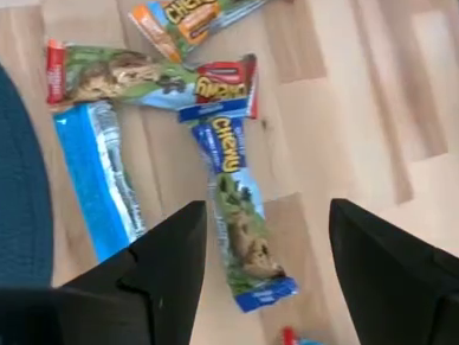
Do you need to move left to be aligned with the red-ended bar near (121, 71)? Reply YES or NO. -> YES.
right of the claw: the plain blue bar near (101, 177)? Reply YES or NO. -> NO.
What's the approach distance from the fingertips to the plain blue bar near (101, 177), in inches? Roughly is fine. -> That'd be 3 inches.
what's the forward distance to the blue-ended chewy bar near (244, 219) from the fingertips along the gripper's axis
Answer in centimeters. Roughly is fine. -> 10 centimeters from the fingertips.
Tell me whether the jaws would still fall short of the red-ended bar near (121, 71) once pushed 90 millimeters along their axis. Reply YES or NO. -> YES.
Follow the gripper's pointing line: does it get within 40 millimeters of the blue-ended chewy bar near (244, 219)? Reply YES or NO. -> NO.
